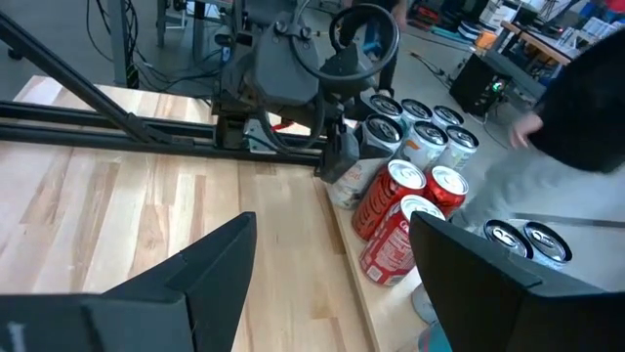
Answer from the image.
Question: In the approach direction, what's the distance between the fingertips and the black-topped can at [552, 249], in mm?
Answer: Approx. 194 mm.

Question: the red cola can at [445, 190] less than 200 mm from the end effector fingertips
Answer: No.

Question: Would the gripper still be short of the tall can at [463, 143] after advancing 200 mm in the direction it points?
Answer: Yes.

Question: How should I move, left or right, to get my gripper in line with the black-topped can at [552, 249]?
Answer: Right.

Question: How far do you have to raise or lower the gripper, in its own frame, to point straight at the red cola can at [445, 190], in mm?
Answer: 113 mm down.

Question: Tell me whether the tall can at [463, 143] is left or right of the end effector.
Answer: Right.

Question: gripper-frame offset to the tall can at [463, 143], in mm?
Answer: 215 mm right / 67 mm down / 359 mm forward.

